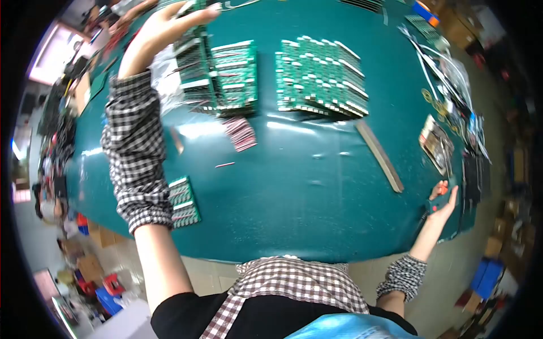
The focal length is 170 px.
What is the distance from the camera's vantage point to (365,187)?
1.242 feet

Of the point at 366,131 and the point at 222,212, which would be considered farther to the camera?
the point at 222,212

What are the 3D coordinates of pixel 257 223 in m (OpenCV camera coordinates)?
(-0.048, 0.125, 0.404)

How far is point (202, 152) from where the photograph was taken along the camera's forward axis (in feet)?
1.36

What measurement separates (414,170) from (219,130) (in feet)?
1.73

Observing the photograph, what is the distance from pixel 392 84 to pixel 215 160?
537mm

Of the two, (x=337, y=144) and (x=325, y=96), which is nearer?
(x=325, y=96)

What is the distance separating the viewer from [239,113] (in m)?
0.40

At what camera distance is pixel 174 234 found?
0.41 meters

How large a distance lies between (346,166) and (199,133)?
382 mm

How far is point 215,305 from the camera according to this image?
17.0cm

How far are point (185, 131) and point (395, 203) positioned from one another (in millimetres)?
595

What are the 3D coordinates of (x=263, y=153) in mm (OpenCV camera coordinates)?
(-33, -44, 405)

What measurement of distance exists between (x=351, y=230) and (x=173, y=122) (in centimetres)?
56.6

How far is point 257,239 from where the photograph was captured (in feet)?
1.31

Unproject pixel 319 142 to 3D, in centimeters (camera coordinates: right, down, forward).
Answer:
(9.9, -7.0, 39.5)

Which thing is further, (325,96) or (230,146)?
(230,146)

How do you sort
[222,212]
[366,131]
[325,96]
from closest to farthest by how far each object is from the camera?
1. [325,96]
2. [366,131]
3. [222,212]

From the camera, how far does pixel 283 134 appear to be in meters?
0.40

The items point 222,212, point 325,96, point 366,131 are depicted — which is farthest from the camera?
point 222,212

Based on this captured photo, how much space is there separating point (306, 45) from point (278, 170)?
1.051ft

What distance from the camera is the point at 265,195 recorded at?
40.6 cm

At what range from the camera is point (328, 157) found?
0.39 m
